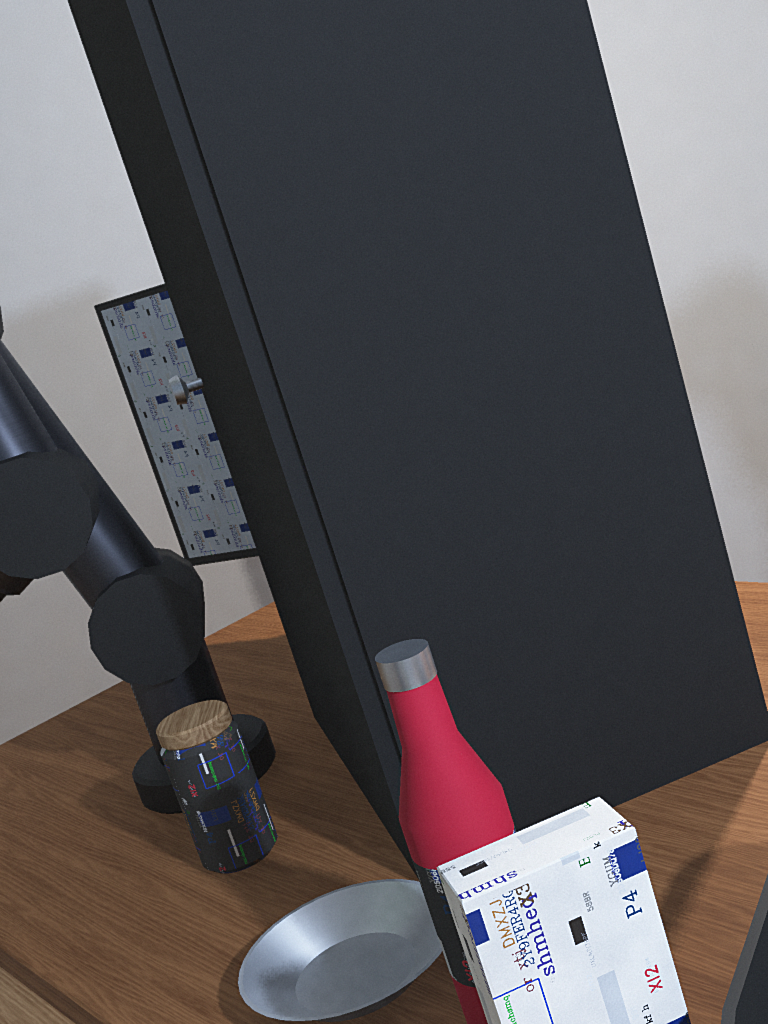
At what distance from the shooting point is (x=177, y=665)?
1.119 metres

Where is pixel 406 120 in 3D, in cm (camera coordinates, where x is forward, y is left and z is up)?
(80.8, -1.4, 25.0)

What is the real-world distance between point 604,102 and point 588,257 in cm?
10.1

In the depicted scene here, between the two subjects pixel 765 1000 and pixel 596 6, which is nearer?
pixel 765 1000

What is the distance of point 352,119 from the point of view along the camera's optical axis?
2.623 ft

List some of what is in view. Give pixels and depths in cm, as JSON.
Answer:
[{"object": "plate", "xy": [341, 953], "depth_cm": 83.9}]

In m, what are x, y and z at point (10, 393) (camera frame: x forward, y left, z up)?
(1.067, 0.315, 0.100)

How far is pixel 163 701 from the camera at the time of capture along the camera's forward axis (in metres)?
1.142

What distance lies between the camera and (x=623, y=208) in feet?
2.801

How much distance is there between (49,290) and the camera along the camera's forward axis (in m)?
3.239

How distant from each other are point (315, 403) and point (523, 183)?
200mm

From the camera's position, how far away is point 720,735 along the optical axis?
93.5 cm

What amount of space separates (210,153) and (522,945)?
496 mm

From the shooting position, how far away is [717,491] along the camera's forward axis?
3542mm

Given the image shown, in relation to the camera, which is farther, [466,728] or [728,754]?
[728,754]

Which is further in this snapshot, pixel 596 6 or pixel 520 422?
pixel 596 6

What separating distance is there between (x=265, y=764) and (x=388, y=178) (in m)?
0.583

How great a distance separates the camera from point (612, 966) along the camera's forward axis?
0.583 metres
